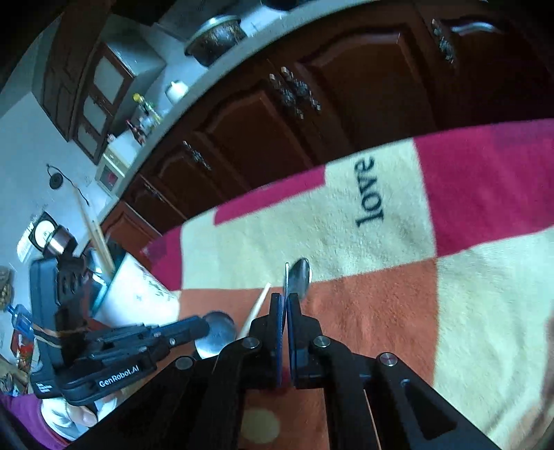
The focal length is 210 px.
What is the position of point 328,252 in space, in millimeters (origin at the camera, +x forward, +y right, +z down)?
(182, 43, 5)

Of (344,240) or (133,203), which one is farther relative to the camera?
(133,203)

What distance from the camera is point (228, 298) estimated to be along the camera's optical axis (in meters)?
0.240

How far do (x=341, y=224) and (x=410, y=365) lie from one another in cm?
12.3

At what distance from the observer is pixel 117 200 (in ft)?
3.366

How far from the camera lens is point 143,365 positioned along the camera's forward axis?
0.104 meters

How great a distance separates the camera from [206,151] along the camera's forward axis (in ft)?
2.190

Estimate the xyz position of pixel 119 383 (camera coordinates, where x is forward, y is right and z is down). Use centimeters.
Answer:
(8.1, -9.6, 8.3)

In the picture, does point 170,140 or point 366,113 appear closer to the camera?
point 366,113

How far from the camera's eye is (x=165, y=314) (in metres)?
0.267

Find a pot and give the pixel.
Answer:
[216, 37]

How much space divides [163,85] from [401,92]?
134.9 cm

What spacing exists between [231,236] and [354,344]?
184 millimetres

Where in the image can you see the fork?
[287,277]

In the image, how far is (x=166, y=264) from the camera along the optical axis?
1.197 ft

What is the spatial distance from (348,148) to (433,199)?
1.581 feet

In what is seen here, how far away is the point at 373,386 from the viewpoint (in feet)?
0.204

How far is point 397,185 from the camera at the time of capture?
14.4cm

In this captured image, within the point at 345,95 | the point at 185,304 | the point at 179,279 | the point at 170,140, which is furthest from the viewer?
the point at 170,140
